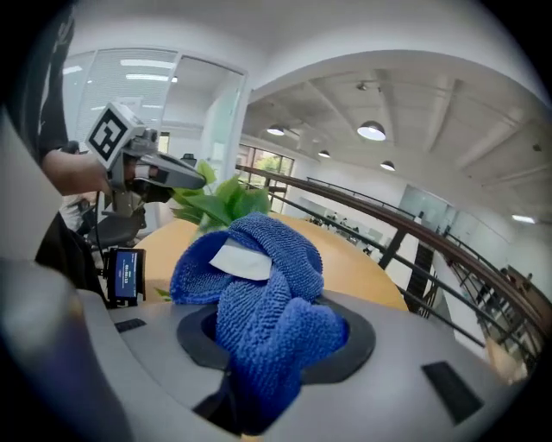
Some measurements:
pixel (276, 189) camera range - 7.10 meters
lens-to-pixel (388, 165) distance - 3.45 meters
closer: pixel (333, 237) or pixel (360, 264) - pixel (360, 264)
